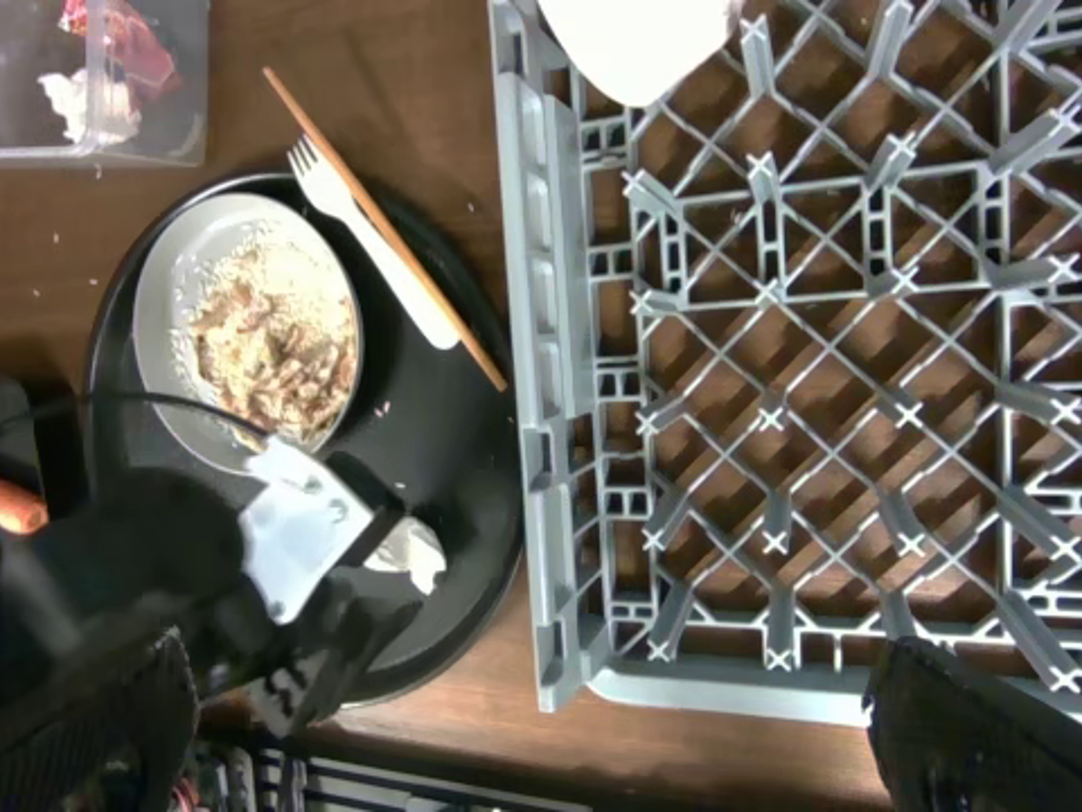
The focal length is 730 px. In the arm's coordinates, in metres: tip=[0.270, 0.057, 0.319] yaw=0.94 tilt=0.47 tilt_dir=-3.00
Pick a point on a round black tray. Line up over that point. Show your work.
Round black tray: pixel (427, 431)
Spot straight below the gripper: (733, 416)
Offset right in the image ≈ -0.188 m
Offset up in the image ≈ -0.019 m
Image right, in the arm's axes = (cos(yaw), sin(yaw)) = (cos(0.94), sin(0.94)) = (0.590, 0.808)
Image up, in the arm's axes = (-sin(yaw), cos(yaw)) = (-0.808, 0.590)
Move = offset right * image right + offset up * image up = -0.188 * (0.590, 0.808) + (-0.019) * (-0.808, 0.590) = (-0.096, -0.163) m
Goal = tip + move = (0.270, 0.057) + (-0.096, -0.163) = (0.174, -0.106) m
Length of the move = sqrt((-0.096)^2 + (-0.163)^2) = 0.189 m
Lined up already (within 0.02 m)? 0.189 >= 0.02, so no
